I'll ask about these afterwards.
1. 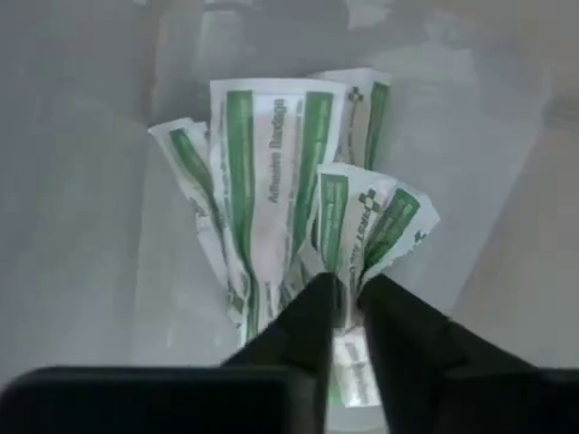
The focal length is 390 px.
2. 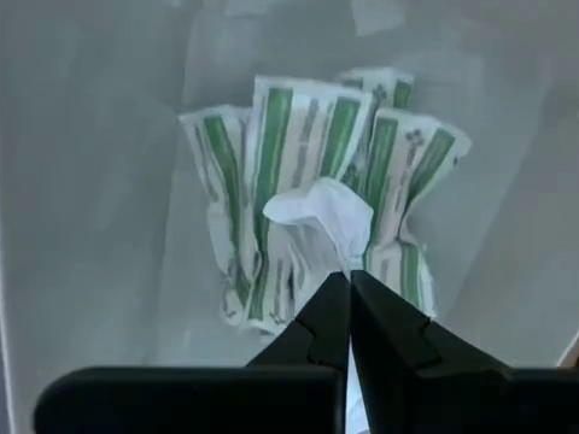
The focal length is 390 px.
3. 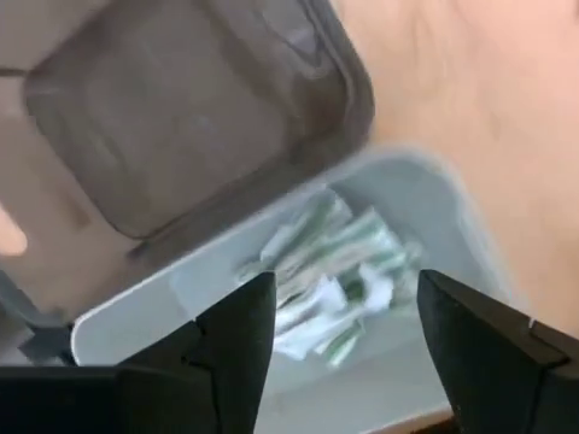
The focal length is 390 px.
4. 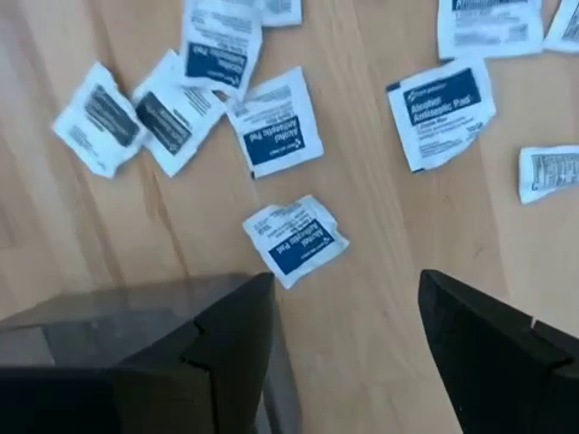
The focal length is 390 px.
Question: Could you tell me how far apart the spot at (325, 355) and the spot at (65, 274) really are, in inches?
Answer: 7.3 inches.

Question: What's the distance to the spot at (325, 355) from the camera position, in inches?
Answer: 9.7 inches.

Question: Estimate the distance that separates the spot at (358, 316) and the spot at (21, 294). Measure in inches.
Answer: 9.4 inches.

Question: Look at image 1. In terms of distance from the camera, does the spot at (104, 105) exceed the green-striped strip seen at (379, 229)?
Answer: Yes.

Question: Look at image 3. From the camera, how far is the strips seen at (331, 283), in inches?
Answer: 9.1 inches.

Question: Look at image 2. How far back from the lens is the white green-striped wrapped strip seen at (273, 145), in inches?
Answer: 4.8 inches.

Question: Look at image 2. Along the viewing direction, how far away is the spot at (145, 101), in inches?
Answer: 5.4 inches.

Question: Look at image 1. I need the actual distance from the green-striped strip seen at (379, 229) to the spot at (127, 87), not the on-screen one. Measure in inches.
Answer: 3.4 inches.

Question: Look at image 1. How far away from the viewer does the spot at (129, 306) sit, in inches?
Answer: 6.0 inches.

